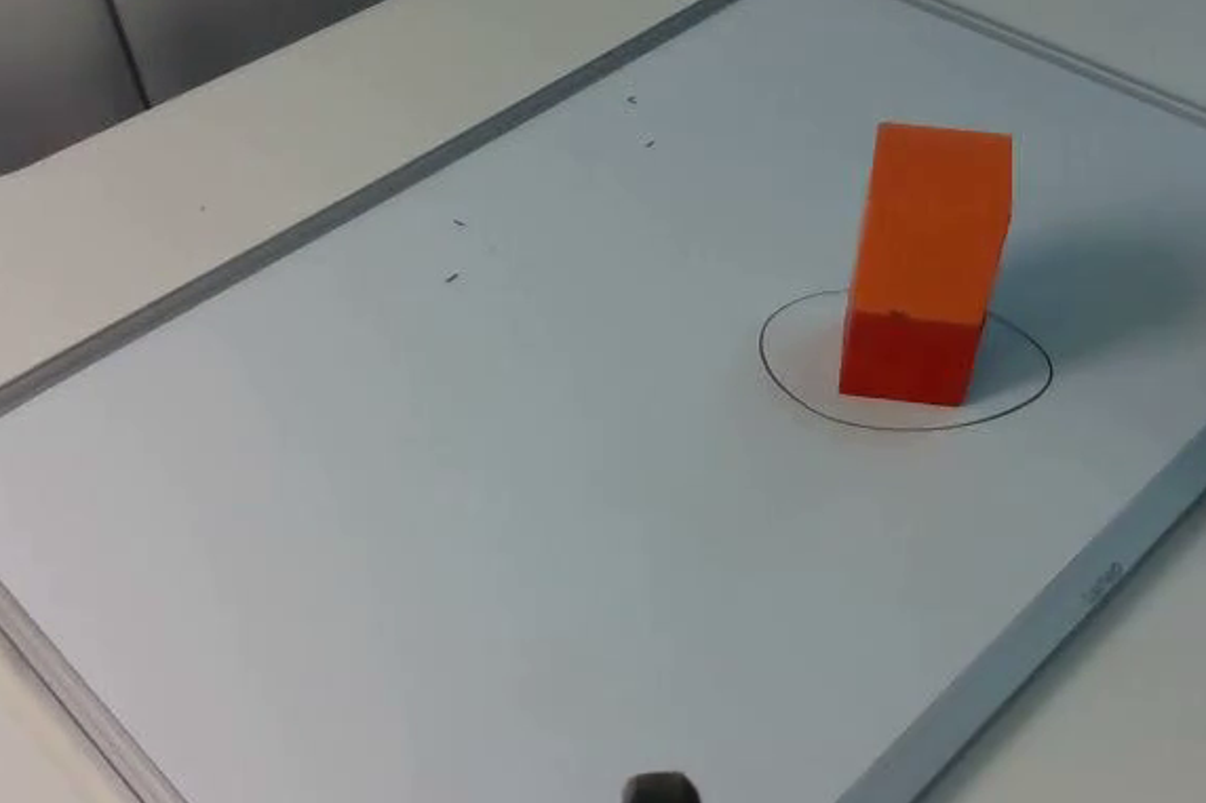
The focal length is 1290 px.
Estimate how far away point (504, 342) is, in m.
0.567
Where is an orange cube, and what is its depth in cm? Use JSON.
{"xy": [939, 197], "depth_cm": 46.1}
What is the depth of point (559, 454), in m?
0.521
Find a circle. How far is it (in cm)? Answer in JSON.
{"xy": [802, 334], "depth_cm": 56.3}
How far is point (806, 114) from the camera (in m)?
0.676
